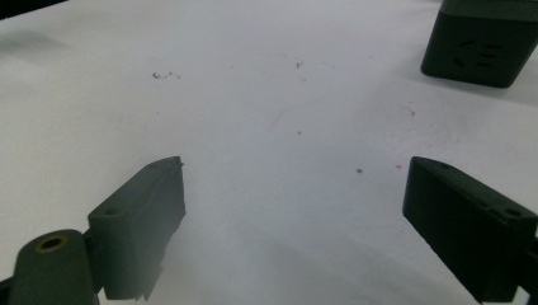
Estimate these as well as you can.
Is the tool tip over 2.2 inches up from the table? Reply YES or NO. NO
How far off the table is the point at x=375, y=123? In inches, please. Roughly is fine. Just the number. 0
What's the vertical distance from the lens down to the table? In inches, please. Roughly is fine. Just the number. 5
